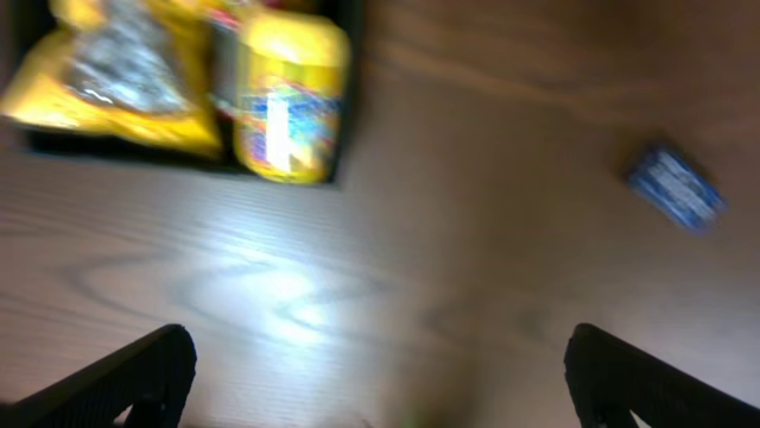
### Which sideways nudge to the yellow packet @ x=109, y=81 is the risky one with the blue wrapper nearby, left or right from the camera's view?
right

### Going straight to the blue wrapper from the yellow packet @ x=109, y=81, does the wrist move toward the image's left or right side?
right

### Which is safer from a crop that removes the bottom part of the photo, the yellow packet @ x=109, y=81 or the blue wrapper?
the yellow packet

